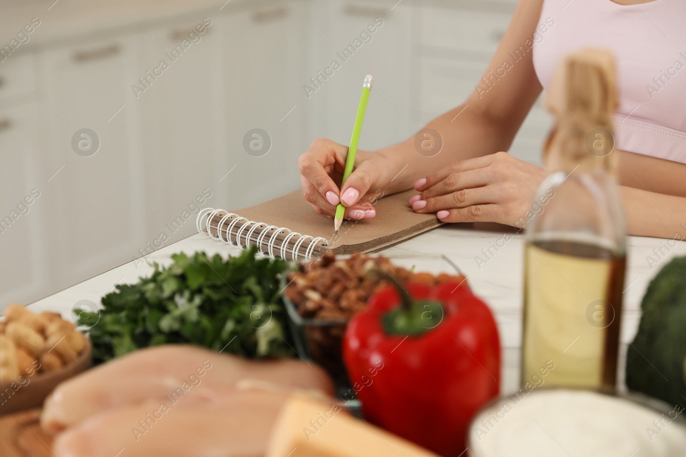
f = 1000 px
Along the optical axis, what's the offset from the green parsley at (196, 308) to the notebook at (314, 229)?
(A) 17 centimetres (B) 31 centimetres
(B)

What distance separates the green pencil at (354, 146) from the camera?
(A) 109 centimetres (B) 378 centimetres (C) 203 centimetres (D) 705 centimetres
(A)

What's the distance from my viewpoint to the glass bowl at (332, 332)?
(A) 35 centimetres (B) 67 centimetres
(B)

